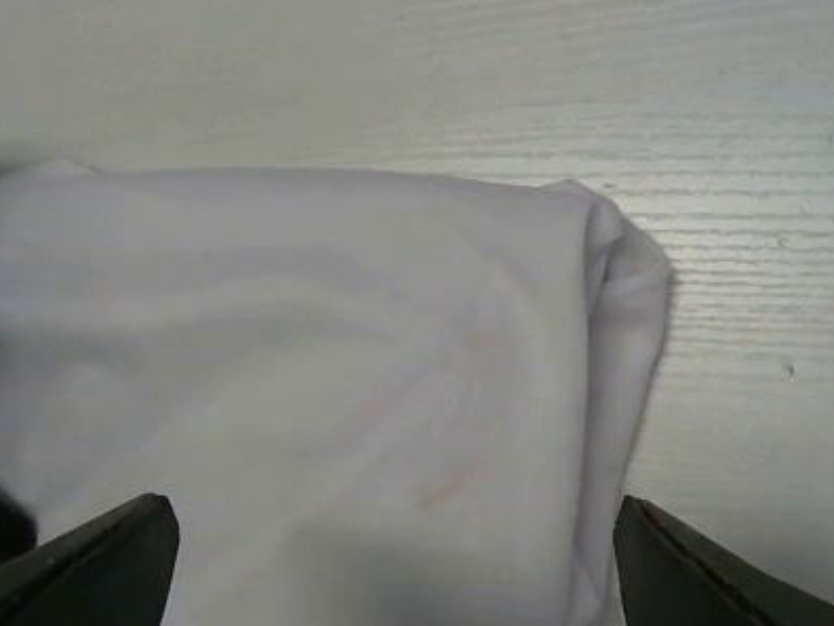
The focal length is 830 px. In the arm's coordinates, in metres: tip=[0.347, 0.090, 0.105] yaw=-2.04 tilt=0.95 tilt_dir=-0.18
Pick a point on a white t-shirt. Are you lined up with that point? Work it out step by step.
White t-shirt: pixel (281, 395)
Going straight down, the gripper lands at: (525, 489)
Gap right in the picture ≈ -0.079 m
Gap up in the picture ≈ 0.027 m
Picture right, in the arm's axes = (cos(yaw), sin(yaw)) = (cos(-2.04), sin(-2.04)) = (-0.452, -0.892)
Picture up, in the arm's axes = (-sin(yaw), cos(yaw)) = (0.892, -0.452)
Move = gap right × picture right + gap up × picture up = -0.079 × (-0.452, -0.892) + 0.027 × (0.892, -0.452) = (0.060, 0.058) m
Target = tip + move = (0.347, 0.090) + (0.060, 0.058) = (0.407, 0.148) m
Length of the move = √(0.060² + 0.058²) = 0.083 m
Lined up (within 0.02 m)? 0.083 ≥ 0.02, so no
